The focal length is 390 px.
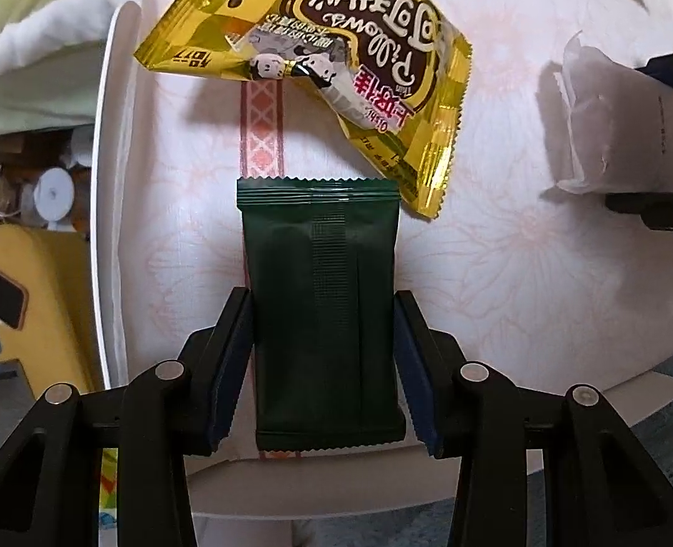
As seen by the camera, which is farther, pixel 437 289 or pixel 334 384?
pixel 437 289

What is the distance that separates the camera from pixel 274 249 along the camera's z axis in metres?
0.116

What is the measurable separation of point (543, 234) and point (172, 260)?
170mm

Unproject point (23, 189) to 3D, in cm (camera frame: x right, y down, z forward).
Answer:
(-81.2, -17.8, 73.9)

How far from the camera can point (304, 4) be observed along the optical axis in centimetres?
10.5

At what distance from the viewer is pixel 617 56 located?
0.167m

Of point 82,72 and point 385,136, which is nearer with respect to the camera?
point 385,136

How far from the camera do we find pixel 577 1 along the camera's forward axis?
0.162 meters

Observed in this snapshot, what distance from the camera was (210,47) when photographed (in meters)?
0.101

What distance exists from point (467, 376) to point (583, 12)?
23.5 cm

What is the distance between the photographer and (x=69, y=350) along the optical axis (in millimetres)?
497

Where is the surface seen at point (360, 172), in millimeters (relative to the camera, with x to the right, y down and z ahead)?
(10, -42, 157)

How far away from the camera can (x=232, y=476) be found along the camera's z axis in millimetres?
148

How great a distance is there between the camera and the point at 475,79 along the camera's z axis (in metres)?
0.159

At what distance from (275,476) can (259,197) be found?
12.0cm

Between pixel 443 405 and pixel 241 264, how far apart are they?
10.5 centimetres

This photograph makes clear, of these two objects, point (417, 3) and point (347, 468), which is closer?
point (417, 3)
